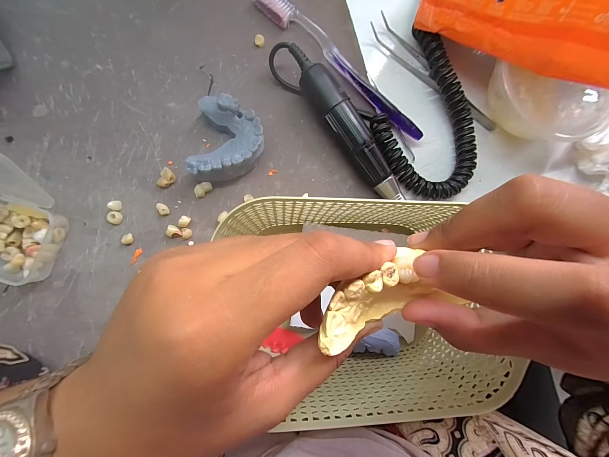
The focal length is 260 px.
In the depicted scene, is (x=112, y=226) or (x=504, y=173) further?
(x=504, y=173)

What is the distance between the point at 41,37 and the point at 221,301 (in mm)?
292

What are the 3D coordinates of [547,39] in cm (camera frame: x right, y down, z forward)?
(17.5, -13.6, 18.8)

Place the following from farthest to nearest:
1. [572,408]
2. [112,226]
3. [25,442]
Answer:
[572,408] → [112,226] → [25,442]

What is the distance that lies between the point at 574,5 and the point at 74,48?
0.367 m

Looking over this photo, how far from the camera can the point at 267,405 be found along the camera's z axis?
92mm

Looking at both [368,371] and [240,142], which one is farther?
[240,142]

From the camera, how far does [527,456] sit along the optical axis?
149mm

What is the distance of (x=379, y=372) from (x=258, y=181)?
0.563ft

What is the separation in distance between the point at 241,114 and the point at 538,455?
0.294 m

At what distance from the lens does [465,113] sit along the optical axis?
0.228 meters

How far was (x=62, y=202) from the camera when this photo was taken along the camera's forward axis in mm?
205

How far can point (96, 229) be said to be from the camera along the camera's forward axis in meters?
0.204

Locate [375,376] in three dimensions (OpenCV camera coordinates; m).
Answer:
(0.047, 0.099, 0.174)

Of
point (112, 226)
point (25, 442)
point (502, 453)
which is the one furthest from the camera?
point (112, 226)

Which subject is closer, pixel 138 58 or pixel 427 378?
pixel 427 378

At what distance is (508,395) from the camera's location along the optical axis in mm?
137

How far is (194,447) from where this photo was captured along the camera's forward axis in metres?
0.083

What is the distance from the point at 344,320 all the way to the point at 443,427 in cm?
13.8

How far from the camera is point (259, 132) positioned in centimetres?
20.2

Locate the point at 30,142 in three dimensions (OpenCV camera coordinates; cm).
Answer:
(-21.7, -6.8, 20.5)

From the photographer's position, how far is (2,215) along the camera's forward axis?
186 millimetres

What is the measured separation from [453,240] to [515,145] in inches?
8.36
